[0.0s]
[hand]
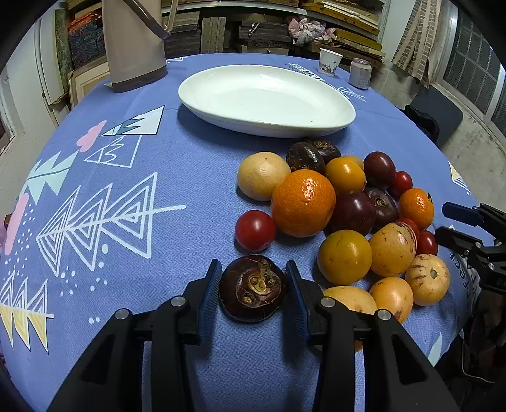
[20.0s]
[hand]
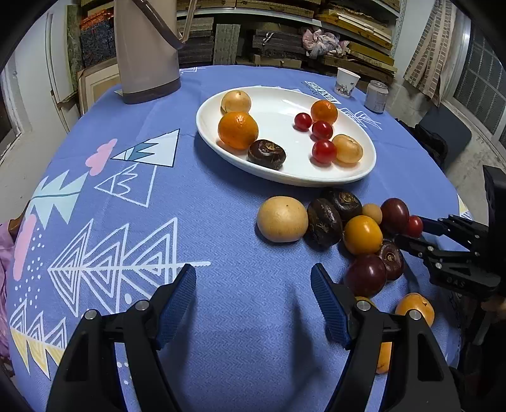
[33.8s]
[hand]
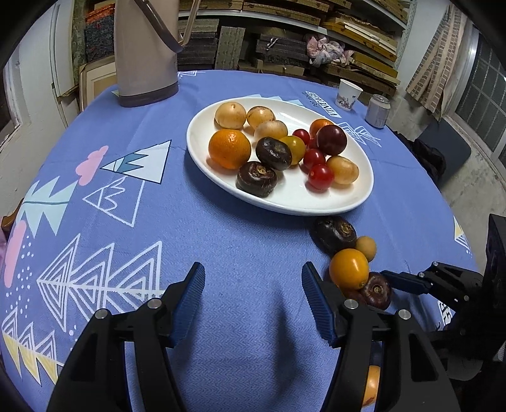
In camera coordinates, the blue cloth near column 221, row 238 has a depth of 18.0 centimeters.
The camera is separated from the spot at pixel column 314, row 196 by 22.1 centimeters.
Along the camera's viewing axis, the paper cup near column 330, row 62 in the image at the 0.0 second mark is 41.2 centimeters out.
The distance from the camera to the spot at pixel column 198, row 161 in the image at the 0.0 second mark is 18.3 centimeters.
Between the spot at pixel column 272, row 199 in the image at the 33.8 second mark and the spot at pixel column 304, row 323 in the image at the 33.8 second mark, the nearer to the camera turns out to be the spot at pixel column 304, row 323 in the image at the 33.8 second mark.
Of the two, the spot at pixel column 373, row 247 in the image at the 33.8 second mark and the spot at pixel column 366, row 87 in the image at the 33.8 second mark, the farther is the spot at pixel column 366, row 87 in the image at the 33.8 second mark.
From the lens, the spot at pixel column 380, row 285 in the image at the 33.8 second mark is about 15.1 centimeters away.
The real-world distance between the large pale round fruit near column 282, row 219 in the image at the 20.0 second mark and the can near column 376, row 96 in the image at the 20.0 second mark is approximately 52.6 centimeters.
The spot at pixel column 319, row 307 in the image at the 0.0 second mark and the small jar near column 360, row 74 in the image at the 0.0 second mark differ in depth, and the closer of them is the spot at pixel column 319, row 307 in the image at the 0.0 second mark.
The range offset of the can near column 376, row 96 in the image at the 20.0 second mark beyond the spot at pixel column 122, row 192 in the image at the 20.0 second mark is 20.4 centimeters.
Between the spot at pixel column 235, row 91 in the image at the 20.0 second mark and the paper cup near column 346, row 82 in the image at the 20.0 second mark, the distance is 39.6 centimeters.
